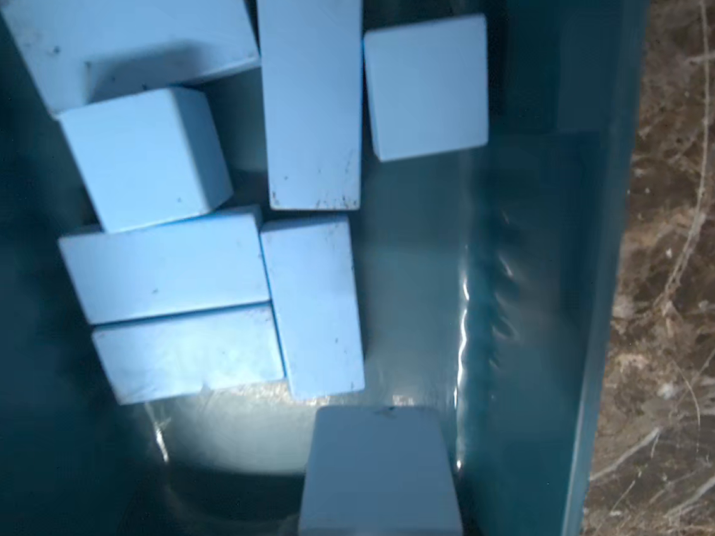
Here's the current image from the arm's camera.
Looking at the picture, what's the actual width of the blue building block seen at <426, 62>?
Roughly 3.1 cm
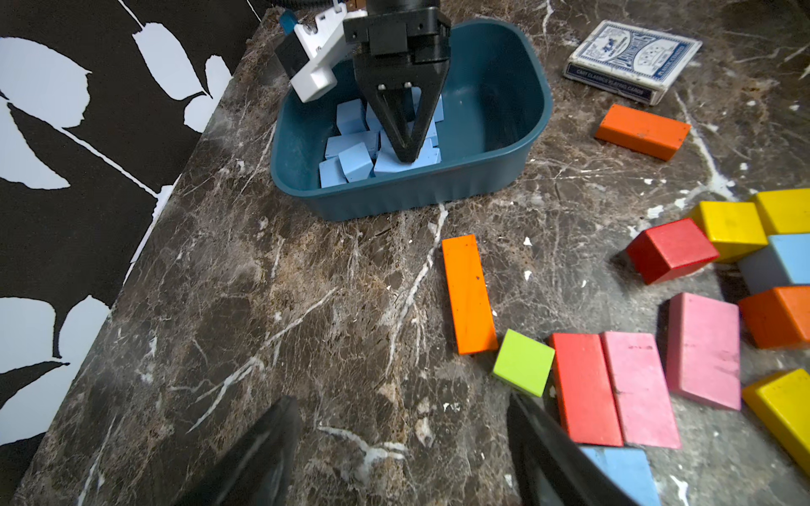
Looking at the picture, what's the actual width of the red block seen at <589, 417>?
Roughly 3.3 cm
